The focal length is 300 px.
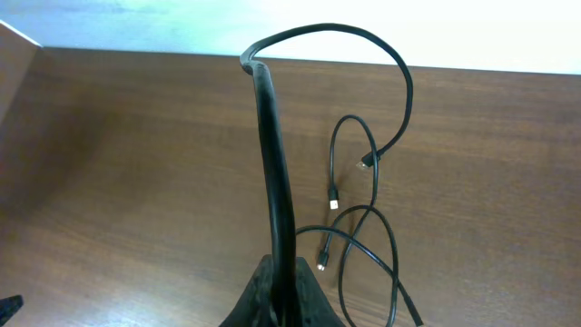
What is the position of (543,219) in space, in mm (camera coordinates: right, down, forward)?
(346, 76, 395)

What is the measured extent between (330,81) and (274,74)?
0.111 metres

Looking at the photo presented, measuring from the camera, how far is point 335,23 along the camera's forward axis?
45.0 centimetres

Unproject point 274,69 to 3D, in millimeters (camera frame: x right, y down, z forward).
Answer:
(-26, -181, 570)

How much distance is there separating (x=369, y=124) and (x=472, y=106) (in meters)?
0.160

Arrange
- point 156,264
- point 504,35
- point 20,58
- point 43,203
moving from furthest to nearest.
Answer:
point 20,58 → point 43,203 → point 156,264 → point 504,35

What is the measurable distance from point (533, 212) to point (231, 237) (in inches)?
17.52

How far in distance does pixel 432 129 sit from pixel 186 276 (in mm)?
471

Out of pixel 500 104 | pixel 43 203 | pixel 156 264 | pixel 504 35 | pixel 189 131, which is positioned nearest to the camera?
pixel 504 35

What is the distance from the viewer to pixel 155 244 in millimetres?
528

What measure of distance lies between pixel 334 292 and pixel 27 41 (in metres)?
0.942

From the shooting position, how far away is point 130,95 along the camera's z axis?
2.118 feet

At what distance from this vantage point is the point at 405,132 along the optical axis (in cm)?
47.4

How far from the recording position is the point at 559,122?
1.390 ft

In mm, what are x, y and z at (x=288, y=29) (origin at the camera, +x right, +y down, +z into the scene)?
(1, -223, 490)

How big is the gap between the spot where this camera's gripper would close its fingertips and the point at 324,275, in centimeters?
37.8

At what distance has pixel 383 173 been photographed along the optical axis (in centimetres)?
46.5

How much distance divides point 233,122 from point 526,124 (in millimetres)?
475

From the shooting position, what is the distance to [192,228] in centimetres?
51.9

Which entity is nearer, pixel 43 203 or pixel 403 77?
pixel 403 77

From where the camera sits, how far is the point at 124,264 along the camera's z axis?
0.532 meters

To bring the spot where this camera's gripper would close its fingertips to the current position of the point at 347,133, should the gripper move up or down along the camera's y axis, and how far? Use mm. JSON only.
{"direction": "up", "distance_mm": 84}

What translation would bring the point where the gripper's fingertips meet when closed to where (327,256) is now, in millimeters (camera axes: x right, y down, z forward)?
(60, 107, 353)

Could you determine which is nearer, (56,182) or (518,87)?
(518,87)

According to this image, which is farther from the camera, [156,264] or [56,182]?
[56,182]

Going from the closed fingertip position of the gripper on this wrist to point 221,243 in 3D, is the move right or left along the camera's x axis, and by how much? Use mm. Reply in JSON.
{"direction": "left", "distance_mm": 111}

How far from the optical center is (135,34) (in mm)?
611
